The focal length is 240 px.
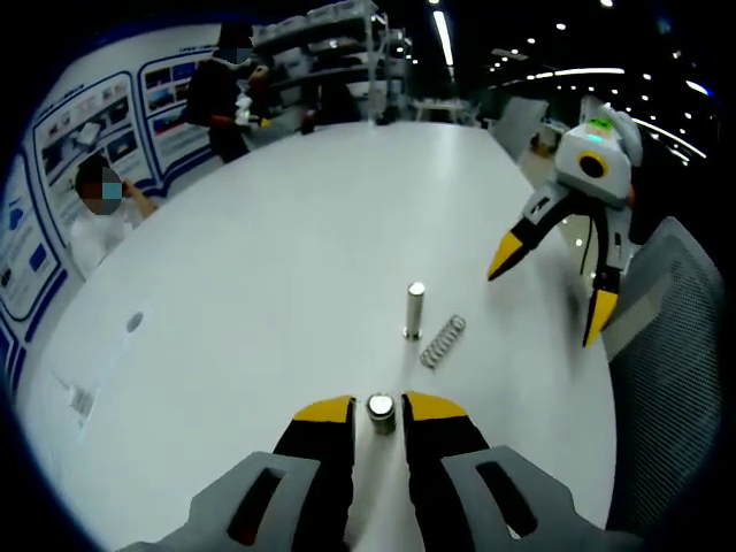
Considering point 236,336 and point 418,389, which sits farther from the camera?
point 236,336

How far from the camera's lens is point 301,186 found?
0.50m

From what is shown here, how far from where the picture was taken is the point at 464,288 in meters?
0.25

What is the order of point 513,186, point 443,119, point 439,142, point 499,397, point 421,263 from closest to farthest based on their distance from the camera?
point 499,397 → point 421,263 → point 513,186 → point 439,142 → point 443,119

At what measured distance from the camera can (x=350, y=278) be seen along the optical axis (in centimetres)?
26.8

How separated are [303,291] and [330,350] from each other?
0.08 metres

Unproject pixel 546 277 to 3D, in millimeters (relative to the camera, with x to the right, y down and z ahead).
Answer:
(215, -5, 247)

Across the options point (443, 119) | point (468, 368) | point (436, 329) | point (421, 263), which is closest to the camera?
point (468, 368)

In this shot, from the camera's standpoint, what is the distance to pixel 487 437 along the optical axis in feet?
0.45

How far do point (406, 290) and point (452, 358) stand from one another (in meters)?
0.09

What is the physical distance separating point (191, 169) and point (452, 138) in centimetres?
208.0

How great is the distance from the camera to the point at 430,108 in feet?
12.17

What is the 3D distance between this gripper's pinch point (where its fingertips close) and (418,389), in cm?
7.1

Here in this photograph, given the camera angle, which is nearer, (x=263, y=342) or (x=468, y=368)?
(x=468, y=368)

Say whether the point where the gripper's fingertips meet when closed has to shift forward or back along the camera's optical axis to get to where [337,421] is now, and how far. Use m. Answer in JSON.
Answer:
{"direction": "back", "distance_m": 0.035}

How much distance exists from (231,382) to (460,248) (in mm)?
297

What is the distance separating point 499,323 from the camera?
0.21 meters

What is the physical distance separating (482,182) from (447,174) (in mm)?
83

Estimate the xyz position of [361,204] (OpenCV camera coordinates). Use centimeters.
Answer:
(-1.9, -13.3, 40.3)

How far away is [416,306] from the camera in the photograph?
175 millimetres

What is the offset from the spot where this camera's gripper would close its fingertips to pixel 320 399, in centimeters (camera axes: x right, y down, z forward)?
(-4.4, 3.3, 5.6)

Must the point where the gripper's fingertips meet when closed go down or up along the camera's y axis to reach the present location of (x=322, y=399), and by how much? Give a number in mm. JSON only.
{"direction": "down", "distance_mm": 33}

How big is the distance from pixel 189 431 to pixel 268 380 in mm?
100

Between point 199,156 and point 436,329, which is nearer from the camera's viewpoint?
point 436,329

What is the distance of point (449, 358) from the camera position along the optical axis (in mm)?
191

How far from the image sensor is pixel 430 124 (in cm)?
117.5

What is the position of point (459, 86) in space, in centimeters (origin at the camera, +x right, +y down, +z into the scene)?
(170.3, -383.1, 343.1)
